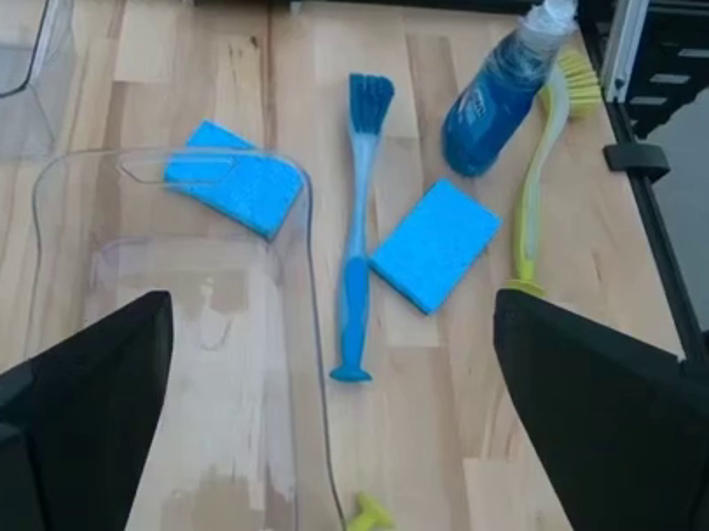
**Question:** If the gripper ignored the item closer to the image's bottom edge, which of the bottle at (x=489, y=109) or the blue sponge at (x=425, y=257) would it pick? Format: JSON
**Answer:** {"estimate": "the bottle"}

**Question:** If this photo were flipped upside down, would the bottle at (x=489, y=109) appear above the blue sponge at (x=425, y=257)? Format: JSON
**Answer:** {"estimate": "no"}

